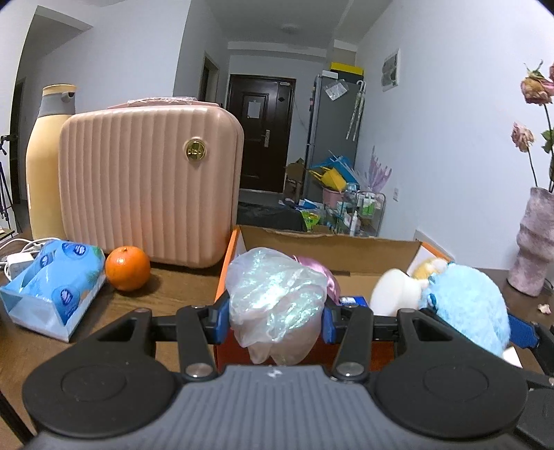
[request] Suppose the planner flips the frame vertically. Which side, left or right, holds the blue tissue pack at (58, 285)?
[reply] left
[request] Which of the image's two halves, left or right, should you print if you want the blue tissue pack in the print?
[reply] left
